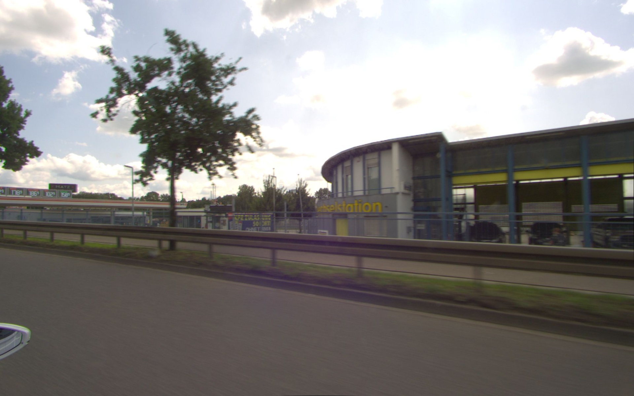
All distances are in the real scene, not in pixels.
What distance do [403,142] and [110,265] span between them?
1562 centimetres

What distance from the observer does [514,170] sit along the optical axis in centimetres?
1731

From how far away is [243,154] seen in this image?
9.78 m

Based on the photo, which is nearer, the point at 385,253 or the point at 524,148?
the point at 385,253

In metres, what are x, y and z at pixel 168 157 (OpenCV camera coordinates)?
(-4.27, -1.27, 9.30)

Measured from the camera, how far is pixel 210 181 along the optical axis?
1163cm

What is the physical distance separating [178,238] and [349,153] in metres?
14.9

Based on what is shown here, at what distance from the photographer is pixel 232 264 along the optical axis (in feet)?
23.5

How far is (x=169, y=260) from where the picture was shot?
7.66m

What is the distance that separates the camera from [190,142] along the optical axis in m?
10.4

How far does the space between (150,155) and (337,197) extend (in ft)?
49.4

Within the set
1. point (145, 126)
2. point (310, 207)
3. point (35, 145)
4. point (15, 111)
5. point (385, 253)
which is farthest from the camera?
point (310, 207)

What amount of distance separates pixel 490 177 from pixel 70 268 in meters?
18.8

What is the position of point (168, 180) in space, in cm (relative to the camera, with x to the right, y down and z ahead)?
(-530, -80, 1152)

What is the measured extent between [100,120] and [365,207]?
45.0 ft

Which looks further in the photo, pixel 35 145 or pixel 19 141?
pixel 35 145

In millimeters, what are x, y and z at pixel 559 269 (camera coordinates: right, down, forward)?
(3089, 799, 4141)

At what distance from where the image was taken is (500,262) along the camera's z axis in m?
4.49

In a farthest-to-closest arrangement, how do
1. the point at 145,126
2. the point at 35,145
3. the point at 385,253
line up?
1. the point at 35,145
2. the point at 145,126
3. the point at 385,253

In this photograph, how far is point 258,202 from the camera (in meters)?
33.9

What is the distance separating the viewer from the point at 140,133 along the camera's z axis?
9.37m

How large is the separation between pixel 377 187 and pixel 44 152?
60.9 feet

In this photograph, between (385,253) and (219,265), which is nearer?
(385,253)
